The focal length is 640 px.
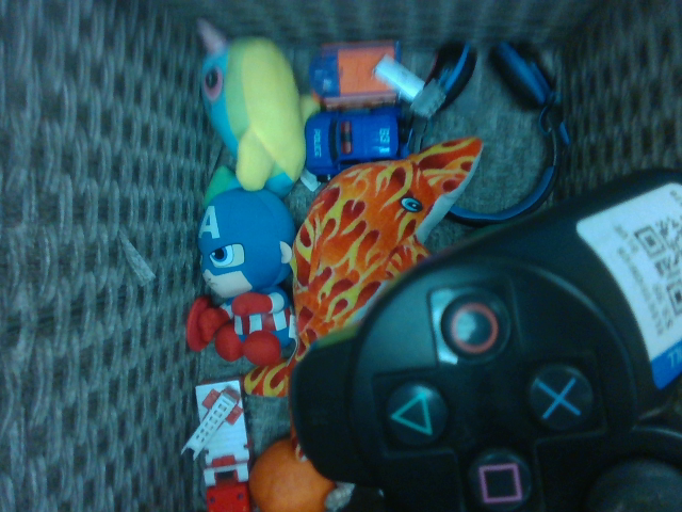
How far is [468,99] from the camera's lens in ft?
0.965

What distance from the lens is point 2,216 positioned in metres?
0.167

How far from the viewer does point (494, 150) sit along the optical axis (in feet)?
0.964

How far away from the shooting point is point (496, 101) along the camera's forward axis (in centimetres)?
29.4

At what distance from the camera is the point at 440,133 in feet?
0.967

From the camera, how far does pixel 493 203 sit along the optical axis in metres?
0.295

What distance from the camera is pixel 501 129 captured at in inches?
11.57

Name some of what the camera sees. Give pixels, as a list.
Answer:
- gamepad (501, 394)
- small blue-helmeted hero doll (240, 272)

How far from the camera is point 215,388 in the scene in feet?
1.031
